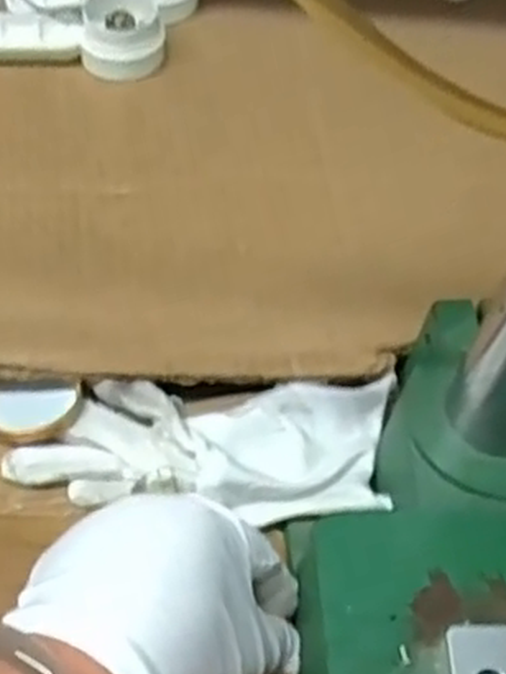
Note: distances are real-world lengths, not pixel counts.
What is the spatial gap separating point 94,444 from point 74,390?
0.03 metres

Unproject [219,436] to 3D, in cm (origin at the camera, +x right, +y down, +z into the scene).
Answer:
(-1.5, 4.4, 43.2)

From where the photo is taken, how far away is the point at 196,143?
0.54 m

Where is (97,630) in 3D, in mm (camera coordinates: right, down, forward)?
(-48, 90, 287)

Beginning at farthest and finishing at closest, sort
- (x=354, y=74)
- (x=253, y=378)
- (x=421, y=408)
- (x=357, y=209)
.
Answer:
(x=354, y=74) > (x=357, y=209) > (x=253, y=378) > (x=421, y=408)

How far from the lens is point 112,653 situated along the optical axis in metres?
0.28

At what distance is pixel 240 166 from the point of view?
53.1 cm

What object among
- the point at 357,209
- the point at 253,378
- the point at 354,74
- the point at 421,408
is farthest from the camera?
the point at 354,74

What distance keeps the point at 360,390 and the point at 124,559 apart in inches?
6.86

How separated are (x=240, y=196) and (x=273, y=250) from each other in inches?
1.63

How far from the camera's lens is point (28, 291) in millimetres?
459

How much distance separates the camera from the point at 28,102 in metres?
0.55

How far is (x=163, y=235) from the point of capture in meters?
0.49

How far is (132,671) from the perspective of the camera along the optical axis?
0.28 metres

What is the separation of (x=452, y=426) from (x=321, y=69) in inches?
10.42

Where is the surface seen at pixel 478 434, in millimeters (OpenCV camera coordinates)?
(88, 39, 382)

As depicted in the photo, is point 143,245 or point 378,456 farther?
point 143,245

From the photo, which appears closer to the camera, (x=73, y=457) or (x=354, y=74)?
(x=73, y=457)

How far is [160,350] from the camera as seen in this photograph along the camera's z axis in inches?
17.49

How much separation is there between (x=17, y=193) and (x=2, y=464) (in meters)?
0.15

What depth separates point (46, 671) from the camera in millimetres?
275

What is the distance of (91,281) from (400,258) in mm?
148
